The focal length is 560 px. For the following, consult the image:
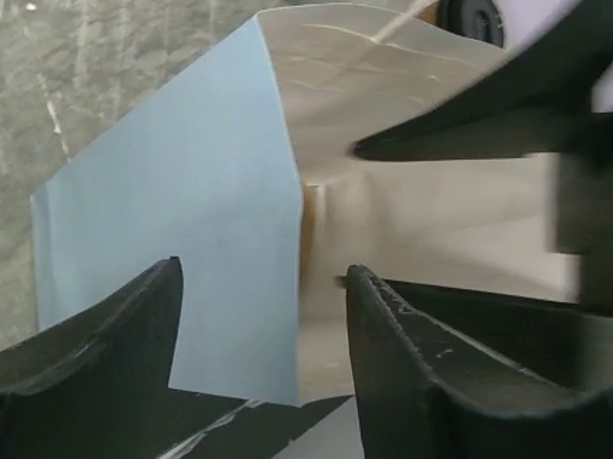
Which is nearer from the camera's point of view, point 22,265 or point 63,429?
point 63,429

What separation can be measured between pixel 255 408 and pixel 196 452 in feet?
0.19

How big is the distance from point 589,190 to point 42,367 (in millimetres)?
149

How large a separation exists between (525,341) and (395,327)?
2.58 inches

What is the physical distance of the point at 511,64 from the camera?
0.532 ft

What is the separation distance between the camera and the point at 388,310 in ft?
0.36

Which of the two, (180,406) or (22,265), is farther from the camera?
(180,406)

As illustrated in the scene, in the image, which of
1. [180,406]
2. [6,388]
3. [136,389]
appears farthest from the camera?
[180,406]

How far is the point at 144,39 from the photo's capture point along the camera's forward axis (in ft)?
1.36

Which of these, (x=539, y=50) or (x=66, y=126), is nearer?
(x=539, y=50)

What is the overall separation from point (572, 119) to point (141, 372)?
0.14 metres

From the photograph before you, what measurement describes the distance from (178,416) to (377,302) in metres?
0.35

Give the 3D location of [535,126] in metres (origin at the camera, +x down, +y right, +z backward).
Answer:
(-0.033, 0.072, -0.177)

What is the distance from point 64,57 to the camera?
1.235 feet

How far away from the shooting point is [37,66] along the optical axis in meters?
0.36

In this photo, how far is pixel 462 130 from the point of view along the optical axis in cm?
18.8

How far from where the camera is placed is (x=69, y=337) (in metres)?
0.09

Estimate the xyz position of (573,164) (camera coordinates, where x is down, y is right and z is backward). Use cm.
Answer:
(-2.1, 8.6, -18.1)

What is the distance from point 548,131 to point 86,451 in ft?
0.53

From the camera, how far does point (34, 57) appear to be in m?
0.36

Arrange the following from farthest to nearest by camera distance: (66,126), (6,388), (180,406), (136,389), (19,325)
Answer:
(180,406) > (66,126) > (19,325) > (136,389) > (6,388)

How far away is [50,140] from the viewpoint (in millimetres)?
369

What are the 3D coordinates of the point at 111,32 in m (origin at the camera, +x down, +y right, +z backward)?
(-0.145, -0.143, -0.398)
